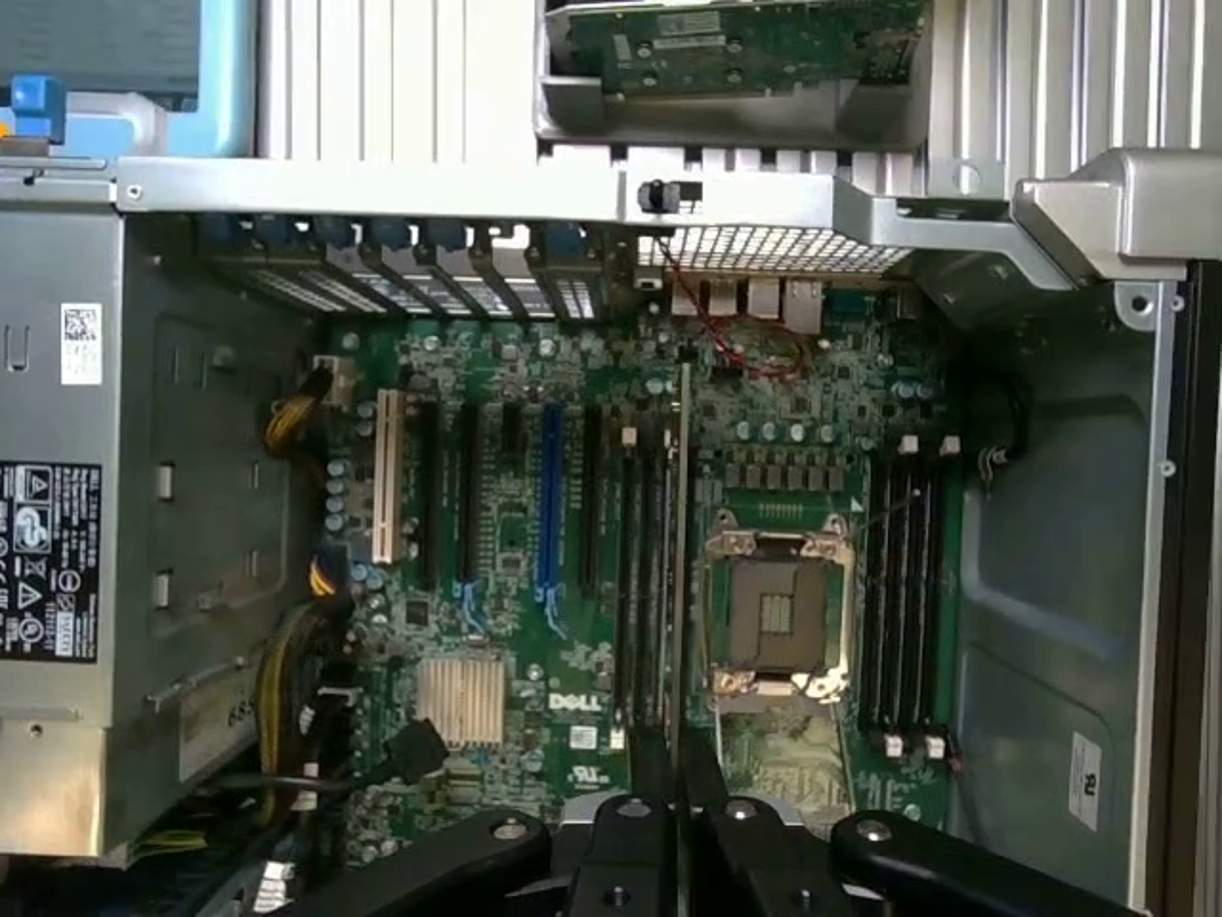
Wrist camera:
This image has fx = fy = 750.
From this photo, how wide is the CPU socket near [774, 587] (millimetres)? 77 mm
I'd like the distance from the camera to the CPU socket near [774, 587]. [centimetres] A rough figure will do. 38 cm
